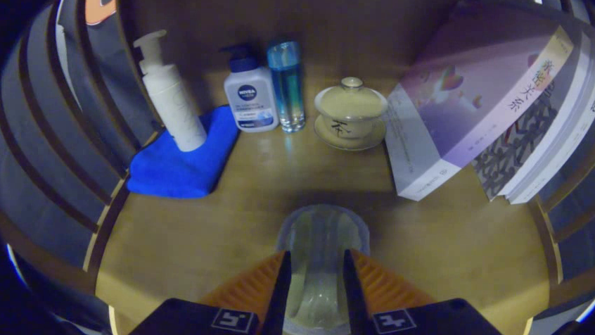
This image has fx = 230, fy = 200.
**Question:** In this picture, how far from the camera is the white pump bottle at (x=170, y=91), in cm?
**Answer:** around 21.8 centimeters

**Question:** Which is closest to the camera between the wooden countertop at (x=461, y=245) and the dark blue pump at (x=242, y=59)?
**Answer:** the wooden countertop

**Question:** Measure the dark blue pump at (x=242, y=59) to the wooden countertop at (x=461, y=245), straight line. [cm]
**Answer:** around 31.1 centimeters

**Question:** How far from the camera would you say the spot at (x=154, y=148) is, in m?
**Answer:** around 0.266 meters

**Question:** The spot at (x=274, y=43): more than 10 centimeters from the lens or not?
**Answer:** yep

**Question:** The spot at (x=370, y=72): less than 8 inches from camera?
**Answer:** nope

